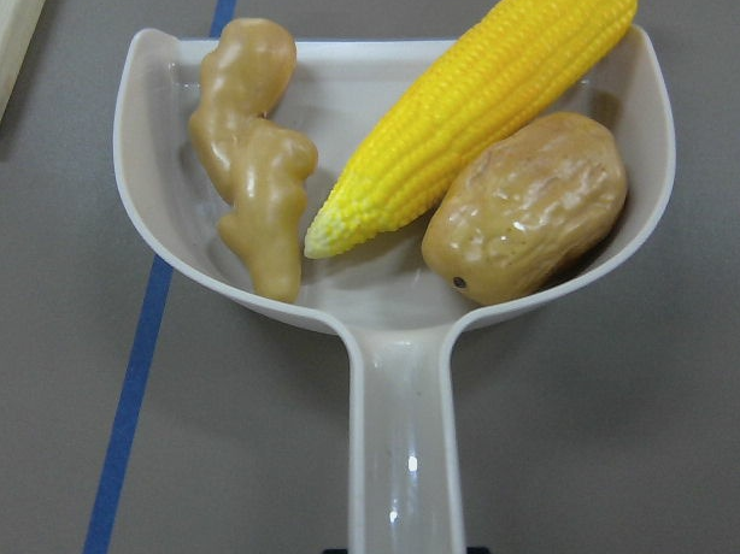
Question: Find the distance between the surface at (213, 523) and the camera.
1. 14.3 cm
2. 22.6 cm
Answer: 2

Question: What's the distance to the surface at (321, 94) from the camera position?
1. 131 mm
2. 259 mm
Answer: 2

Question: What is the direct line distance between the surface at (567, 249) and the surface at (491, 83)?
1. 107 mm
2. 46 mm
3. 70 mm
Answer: 3

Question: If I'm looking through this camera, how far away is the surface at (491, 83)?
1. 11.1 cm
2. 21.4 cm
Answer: 2

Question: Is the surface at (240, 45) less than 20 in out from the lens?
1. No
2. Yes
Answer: 2

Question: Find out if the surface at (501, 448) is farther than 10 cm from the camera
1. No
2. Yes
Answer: 2

